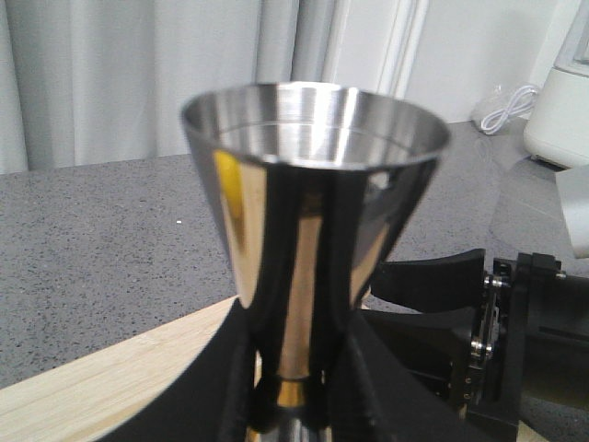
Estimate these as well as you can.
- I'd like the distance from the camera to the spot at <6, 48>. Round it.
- ~44 cm
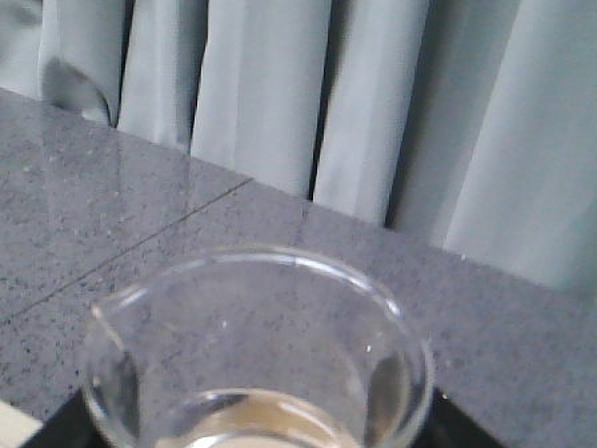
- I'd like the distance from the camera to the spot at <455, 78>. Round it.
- ~48 cm
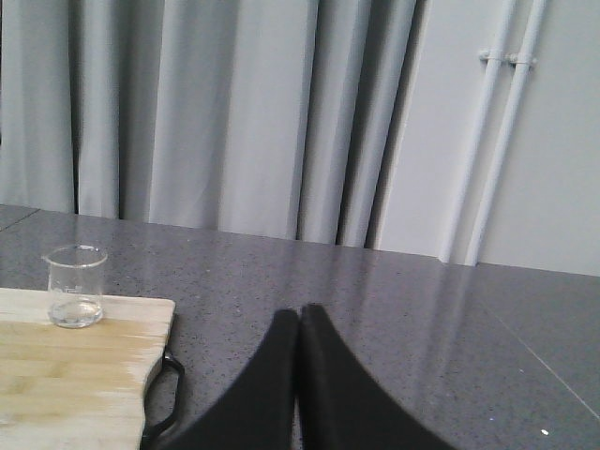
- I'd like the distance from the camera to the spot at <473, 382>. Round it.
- ~45 cm
